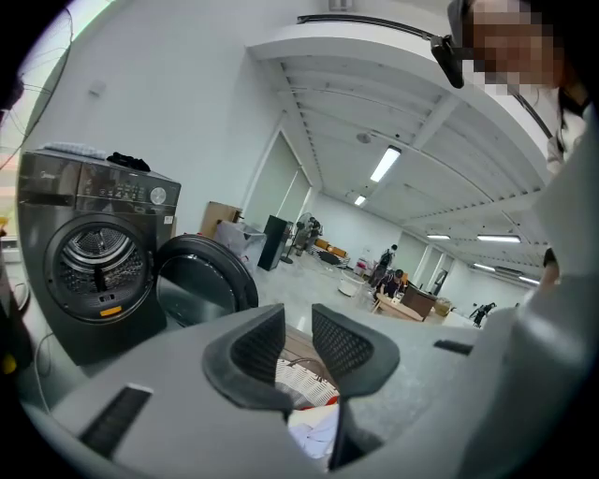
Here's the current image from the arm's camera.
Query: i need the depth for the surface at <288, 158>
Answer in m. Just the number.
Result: 2.955
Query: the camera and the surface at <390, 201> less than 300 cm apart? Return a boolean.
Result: False
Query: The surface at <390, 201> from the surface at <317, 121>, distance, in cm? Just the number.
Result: 328.5
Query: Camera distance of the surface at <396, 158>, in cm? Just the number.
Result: 162.3
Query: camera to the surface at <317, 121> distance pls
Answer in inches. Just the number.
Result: 79.6
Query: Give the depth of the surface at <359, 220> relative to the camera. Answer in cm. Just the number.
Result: 536.1
